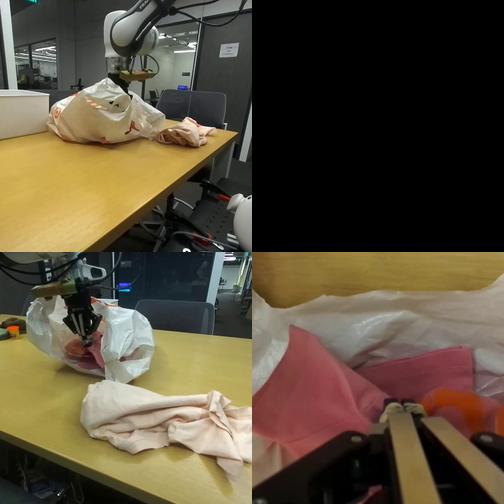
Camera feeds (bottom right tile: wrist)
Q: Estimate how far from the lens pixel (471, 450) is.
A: 4.3 inches
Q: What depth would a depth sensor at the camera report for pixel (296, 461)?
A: 4.0 inches
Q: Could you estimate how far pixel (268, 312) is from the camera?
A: 9.1 inches
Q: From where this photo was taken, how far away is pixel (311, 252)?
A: 8.5 inches
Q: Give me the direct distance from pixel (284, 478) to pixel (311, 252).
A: 7.0 inches
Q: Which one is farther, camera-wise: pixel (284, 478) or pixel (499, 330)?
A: Pixel (499, 330)
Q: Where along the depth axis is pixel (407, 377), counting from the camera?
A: 9.0 inches
